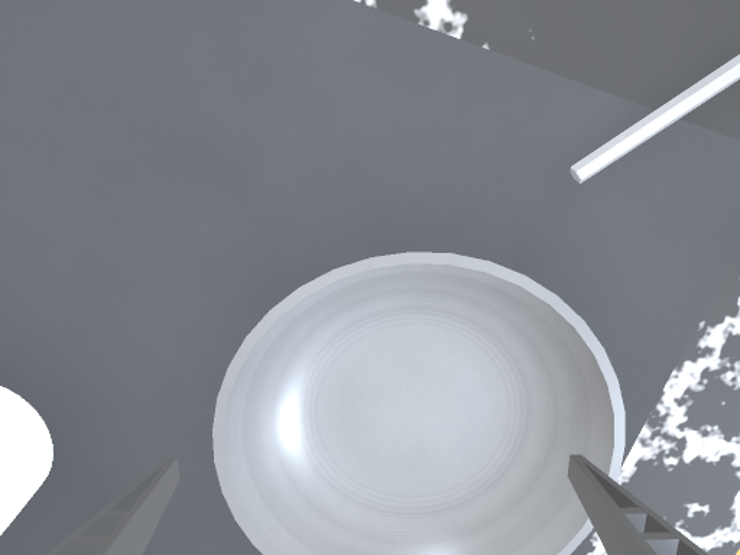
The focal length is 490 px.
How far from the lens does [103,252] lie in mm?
149

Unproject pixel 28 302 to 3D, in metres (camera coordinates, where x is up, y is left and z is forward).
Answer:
(-0.008, 0.108, 0.153)

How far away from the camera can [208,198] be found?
0.14m

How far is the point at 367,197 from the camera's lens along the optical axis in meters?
0.14

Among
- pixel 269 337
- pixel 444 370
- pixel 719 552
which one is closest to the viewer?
pixel 269 337

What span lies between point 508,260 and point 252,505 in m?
0.11

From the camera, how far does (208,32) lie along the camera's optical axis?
5.24 inches

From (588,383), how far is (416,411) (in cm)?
5.2

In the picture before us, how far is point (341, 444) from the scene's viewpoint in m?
0.16

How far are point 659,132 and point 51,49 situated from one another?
0.565 ft

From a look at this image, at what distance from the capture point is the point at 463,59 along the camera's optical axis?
13.4cm

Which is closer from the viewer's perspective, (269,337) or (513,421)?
(269,337)

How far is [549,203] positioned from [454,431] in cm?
7.8

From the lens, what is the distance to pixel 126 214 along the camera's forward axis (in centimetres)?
14.6

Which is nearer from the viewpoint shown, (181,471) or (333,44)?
(333,44)

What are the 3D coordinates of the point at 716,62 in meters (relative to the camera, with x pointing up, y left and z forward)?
(0.059, -0.096, 0.135)

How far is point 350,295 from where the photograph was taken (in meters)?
0.14
